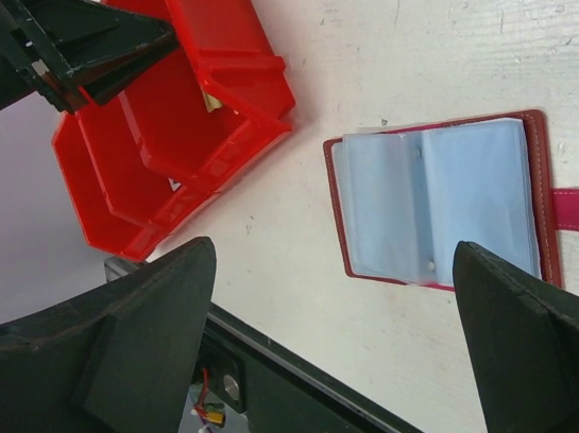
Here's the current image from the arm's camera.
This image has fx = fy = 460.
distance left right from fingers to the bright red compartment tray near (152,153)? Round it. Write numbers in words.
fifteen centimetres left
How far must the jaws travel forward to reach the level of the bright red compartment tray? Round it. Write numbers in words.
eighteen centimetres
